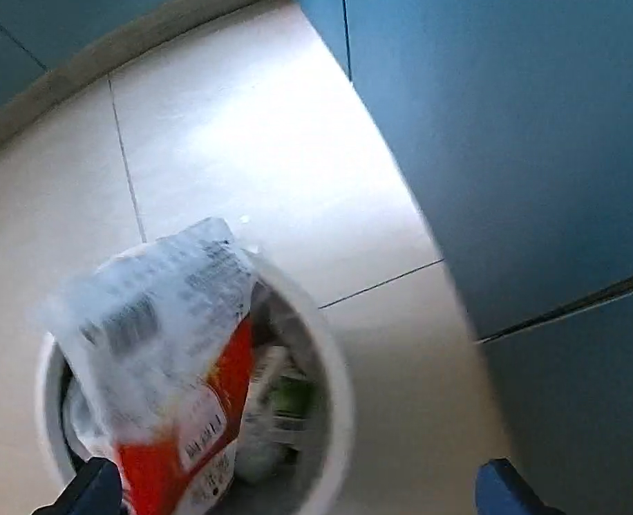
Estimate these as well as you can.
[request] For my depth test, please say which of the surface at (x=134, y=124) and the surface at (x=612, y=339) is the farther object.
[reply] surface at (x=134, y=124)
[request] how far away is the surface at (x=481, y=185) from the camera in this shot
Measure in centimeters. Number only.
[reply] 27.7
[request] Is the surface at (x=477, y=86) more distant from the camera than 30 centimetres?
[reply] no
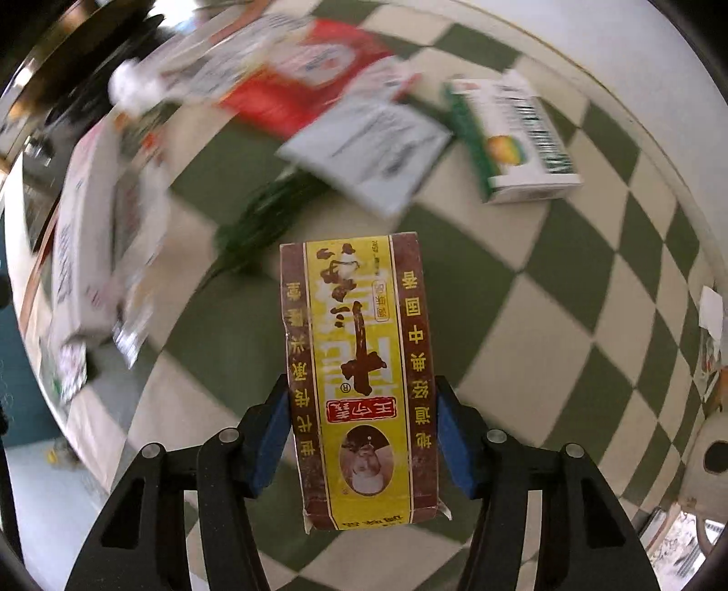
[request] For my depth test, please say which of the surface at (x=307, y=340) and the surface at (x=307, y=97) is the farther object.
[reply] surface at (x=307, y=97)
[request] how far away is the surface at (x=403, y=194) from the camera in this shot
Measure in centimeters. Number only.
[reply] 14.4
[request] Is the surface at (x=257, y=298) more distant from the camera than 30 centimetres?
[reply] no
